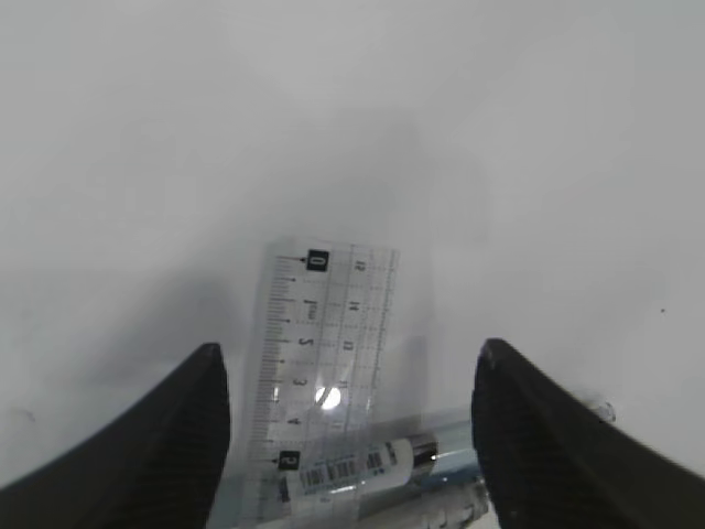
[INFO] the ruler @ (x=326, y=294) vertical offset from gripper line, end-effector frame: Up 0.3 cm
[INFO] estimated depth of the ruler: 14.0 cm
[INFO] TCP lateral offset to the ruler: Left 0.5 cm
